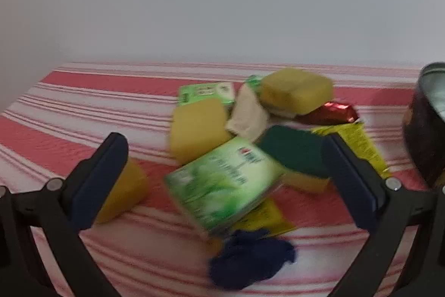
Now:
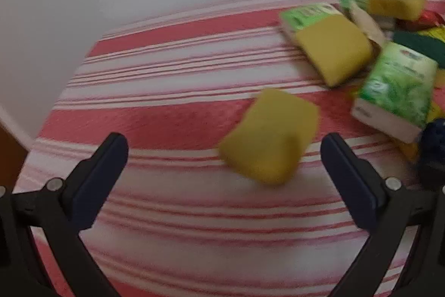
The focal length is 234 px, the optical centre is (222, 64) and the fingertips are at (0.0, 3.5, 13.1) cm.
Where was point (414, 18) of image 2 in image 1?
[303, 113]
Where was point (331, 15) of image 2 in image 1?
[215, 98]
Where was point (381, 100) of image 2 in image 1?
[174, 190]
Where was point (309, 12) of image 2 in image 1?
[202, 90]
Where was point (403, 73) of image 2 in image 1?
[220, 172]
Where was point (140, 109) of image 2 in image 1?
[50, 136]
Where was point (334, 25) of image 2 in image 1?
[208, 109]
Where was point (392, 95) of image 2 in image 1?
[189, 189]
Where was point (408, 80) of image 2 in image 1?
[219, 180]
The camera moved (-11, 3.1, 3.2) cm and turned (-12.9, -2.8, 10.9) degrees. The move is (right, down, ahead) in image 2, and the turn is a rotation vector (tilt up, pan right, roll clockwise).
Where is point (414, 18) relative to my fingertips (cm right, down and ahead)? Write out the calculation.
Match in image 1: (303, 113)
Lens distortion: too large to triangulate
Depth ~ 17.8 cm
Right of the camera ~ 19.9 cm
Down from the camera ~ -4.8 cm
From the fingertips = (right, down, depth) - fingertips = (19.9, -4.8, 17.8) - (0.0, 3.5, 13.1) = (19.9, -8.3, 4.7) cm
Between the fingers? no
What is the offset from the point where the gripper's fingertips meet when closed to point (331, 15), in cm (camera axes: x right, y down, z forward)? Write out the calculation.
Match in image 1: (215, 98)
Lens distortion: too large to triangulate
Depth ~ 22.3 cm
Right of the camera ~ 11.5 cm
Down from the camera ~ -5.2 cm
From the fingertips = (right, down, depth) - fingertips = (11.5, -5.2, 22.3) - (0.0, 3.5, 13.1) = (11.5, -8.7, 9.2) cm
Between the fingers? no
